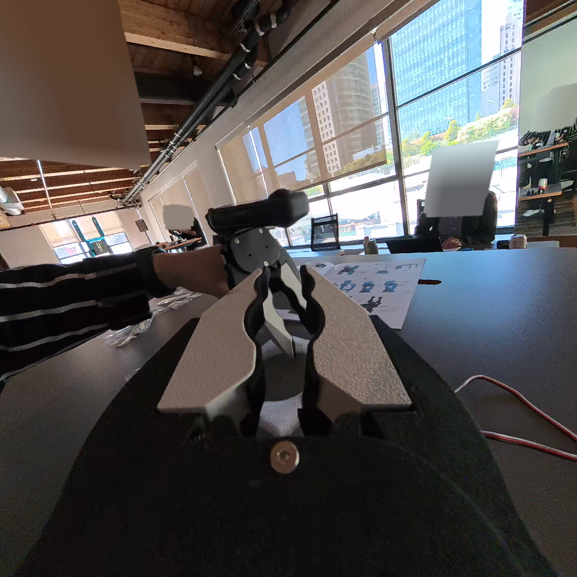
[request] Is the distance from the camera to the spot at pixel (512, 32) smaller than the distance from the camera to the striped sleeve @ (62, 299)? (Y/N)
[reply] N.
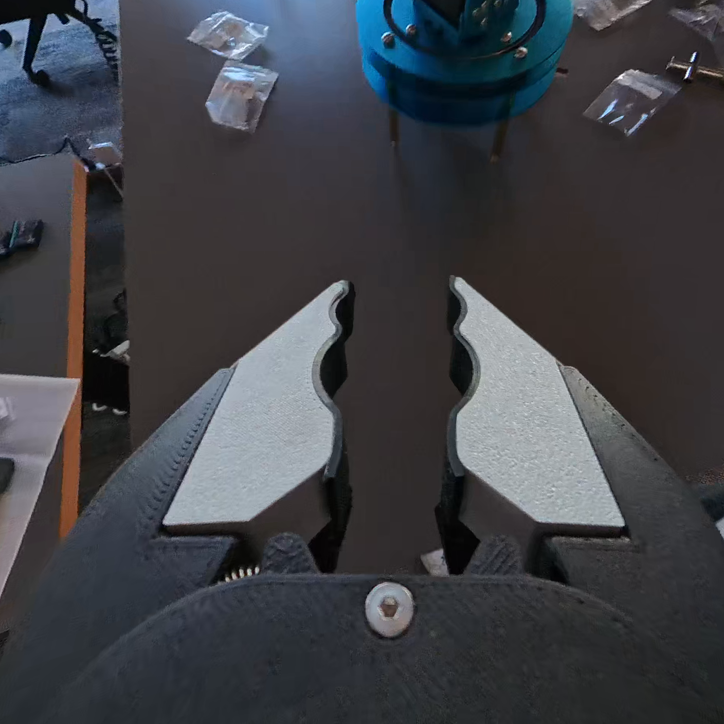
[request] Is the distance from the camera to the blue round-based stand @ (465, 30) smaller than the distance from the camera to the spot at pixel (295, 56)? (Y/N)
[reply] Y.
